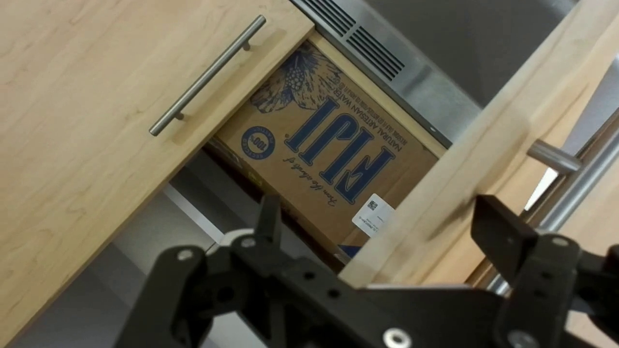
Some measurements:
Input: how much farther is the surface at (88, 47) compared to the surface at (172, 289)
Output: 0.364m
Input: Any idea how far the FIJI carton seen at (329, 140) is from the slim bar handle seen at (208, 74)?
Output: 0.176m
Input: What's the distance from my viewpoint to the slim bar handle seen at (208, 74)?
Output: 0.431m
